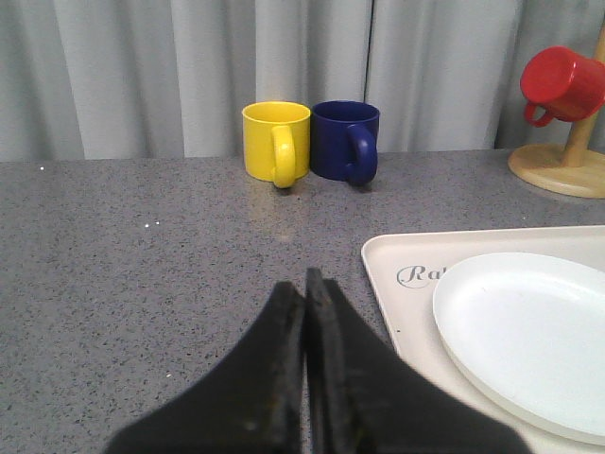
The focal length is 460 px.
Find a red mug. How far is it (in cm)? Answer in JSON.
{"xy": [561, 80], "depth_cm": 50.7}
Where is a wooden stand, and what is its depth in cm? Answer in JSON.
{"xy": [570, 169], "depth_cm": 61.1}
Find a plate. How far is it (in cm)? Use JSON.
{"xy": [520, 316], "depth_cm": 38.1}
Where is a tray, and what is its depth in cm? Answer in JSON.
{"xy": [406, 265], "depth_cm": 44.2}
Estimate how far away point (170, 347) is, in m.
0.349
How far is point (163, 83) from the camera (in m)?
0.636
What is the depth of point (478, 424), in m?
0.061
